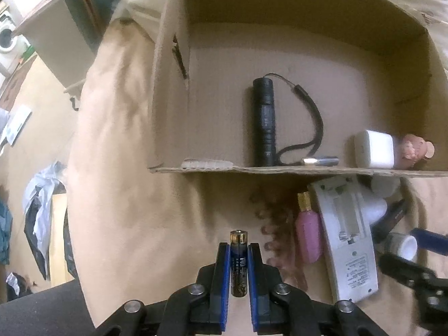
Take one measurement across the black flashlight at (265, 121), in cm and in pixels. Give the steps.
True span: about 1.9 cm
Edges: (254, 122), (275, 121)
Span in pixels = sqrt((275 - 254)^2 + (122 - 121)^2) = 21 px
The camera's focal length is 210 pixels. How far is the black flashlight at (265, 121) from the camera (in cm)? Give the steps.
Depth = focal length * true span / span in pixels = 210 * 1.9 / 21 = 19.0 cm
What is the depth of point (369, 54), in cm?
20.3
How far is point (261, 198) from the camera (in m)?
0.185
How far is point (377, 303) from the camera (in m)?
0.164
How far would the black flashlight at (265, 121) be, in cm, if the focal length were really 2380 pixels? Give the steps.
Depth = focal length * true span / span in pixels = 2380 * 1.9 / 21 = 215.3 cm
